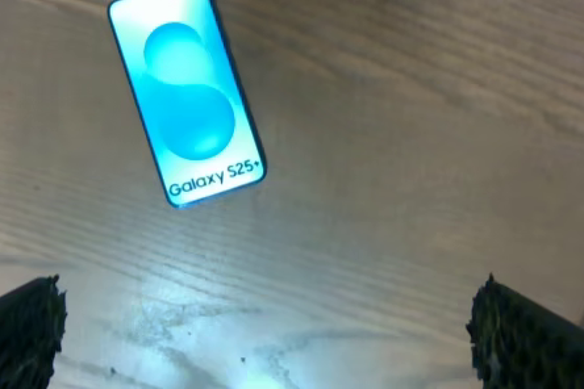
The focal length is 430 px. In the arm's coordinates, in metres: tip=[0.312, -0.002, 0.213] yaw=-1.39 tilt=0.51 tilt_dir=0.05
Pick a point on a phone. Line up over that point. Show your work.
Phone: pixel (203, 137)
Spot straight below the gripper: (247, 212)
Gap right in the picture ≈ -0.033 m
Gap up in the picture ≈ 0.055 m
Picture right, in the arm's axes = (cos(yaw), sin(yaw)) = (cos(-1.39), sin(-1.39)) = (0.180, -0.984)
Picture up, in the arm's axes = (-sin(yaw), cos(yaw)) = (0.984, 0.180)
Move = gap right * picture right + gap up * picture up = -0.033 * (0.180, -0.984) + 0.055 * (0.984, 0.180) = (0.048, 0.042) m
Target = tip + move = (0.312, -0.002) + (0.048, 0.042) = (0.360, 0.040) m
Distance to move = sqrt(0.048^2 + 0.042^2) = 0.064 m
Lined up before the move (within 0.02 m)? 0.064 >= 0.02, so no
